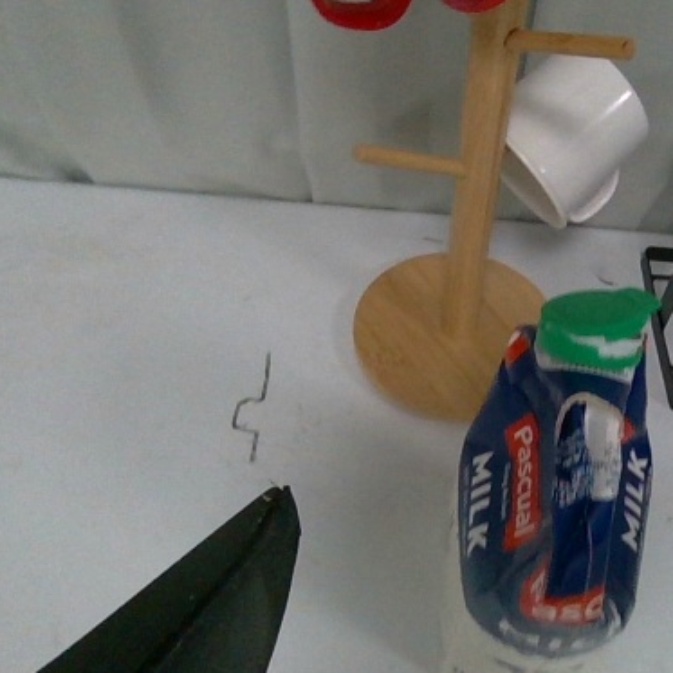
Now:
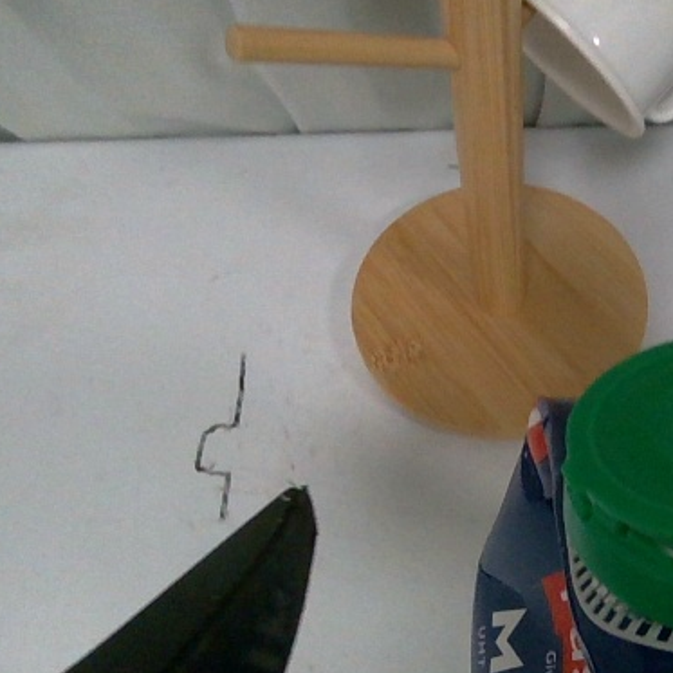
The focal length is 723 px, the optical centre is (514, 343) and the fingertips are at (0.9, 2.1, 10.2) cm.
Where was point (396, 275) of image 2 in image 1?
[385, 306]
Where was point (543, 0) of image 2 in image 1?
[514, 145]
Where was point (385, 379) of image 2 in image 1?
[375, 375]
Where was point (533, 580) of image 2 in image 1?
[499, 433]
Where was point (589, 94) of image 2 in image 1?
[534, 201]
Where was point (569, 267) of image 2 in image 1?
[506, 313]
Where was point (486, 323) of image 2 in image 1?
[447, 344]
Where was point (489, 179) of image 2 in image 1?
[468, 249]
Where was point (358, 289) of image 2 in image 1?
[358, 314]
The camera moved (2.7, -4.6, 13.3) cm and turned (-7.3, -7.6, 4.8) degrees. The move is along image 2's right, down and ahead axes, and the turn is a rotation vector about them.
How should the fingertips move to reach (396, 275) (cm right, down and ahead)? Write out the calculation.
Same point in image 1: (385, 306)
Lens distortion: small
With the camera's turn undone = (385, 306) rotated by (7.3, 7.6, -4.8) degrees = (475, 221)
Parallax in x = 475 - 396 = 79 px
Pixels from centre = 475 - 514 = -39 px
Depth = (focal length * move right - pixels from centre * move ahead) / parallax = (723 * 2.7 - (-39) * 13.3) / 79 = (1952.1 - (-518.7)) / 79 = 2470.8 / 79 = 31.3 cm
Right of the camera = (x - centre x) * depth / focal length = (396 - 514) * 31.3 / 723 = -5.1 cm
Down from the camera = (y - centre y) * depth / focal length = (275 - 343) * 31.3 / 723 = -2.9 cm
Offset = (right, down, depth) - fingertips = (-5.1, -2.9, 31.3) - (0.9, 2.1, 10.2) = (-6.0, -5.0, 21.1) cm
Between the fingers? no
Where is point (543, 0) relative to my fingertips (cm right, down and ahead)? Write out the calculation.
Same point in image 1: (514, 145)
Lens distortion: small
With the camera's turn undone = (514, 145) rotated by (7.3, 7.6, -4.8) degrees = (591, 36)
Parallax in x = 591 - 543 = 48 px
Pixels from centre = 591 - 514 = 77 px
Depth = (focal length * move right - pixels from centre * move ahead) / parallax = (723 * 2.7 - 77 * 13.3) / 48 = (1952.1 - 1024.1) / 48 = 928 / 48 = 19.3 cm
Right of the camera = (x - centre x) * depth / focal length = (543 - 514) * 19.3 / 723 = 0.8 cm
Down from the camera = (y - centre y) * depth / focal length = (0 - 343) * 19.3 / 723 = -9.2 cm
Offset = (right, down, depth) - fingertips = (0.8, -9.2, 19.3) - (0.9, 2.1, 10.2) = (-0.1, -11.3, 9.1) cm
Between the fingers? no
